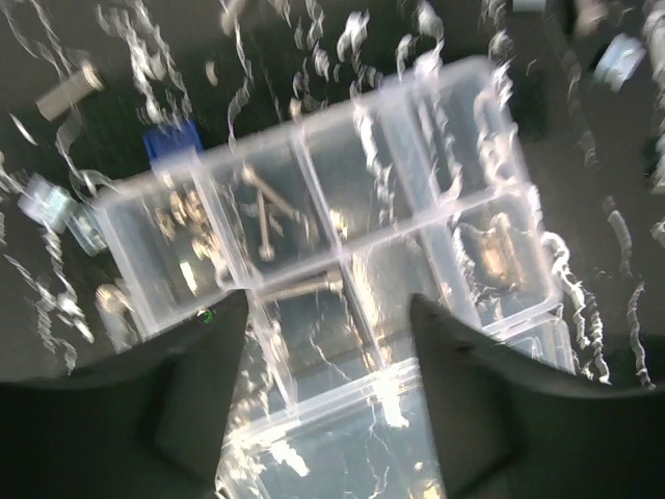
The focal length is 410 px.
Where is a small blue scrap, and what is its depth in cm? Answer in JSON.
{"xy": [164, 140], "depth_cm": 19.9}
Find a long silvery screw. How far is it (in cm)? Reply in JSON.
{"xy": [587, 16], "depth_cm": 23.3}
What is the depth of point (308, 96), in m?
0.223
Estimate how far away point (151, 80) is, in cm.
21.4
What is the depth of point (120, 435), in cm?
6.2
